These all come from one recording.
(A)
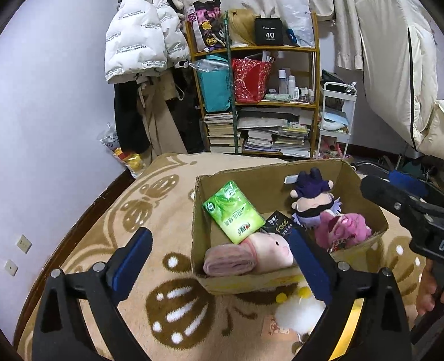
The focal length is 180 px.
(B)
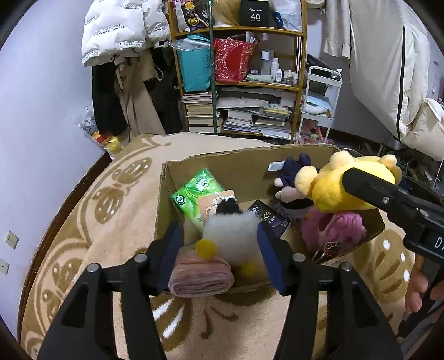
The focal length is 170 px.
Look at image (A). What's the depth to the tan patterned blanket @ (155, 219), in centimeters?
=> 33.5 cm.
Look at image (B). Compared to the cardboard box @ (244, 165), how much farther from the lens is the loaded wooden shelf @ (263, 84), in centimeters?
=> 56.6 cm.
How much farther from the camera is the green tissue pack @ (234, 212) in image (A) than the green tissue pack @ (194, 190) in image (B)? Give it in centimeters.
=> 4.1 cm.
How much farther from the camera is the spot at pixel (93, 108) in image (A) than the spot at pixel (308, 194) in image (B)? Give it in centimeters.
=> 70.1 cm.
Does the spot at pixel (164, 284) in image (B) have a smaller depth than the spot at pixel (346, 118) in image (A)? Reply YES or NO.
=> YES.
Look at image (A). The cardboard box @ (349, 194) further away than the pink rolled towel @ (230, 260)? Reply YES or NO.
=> YES.
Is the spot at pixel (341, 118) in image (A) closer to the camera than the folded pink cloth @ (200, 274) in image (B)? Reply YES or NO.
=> NO.
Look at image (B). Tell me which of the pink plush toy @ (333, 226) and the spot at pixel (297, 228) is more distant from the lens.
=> The spot at pixel (297, 228).
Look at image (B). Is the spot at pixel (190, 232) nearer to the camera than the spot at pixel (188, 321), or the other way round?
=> The spot at pixel (188, 321).
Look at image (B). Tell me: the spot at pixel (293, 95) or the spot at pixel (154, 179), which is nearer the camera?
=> The spot at pixel (154, 179).
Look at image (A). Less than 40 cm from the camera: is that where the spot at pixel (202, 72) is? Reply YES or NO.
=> NO.
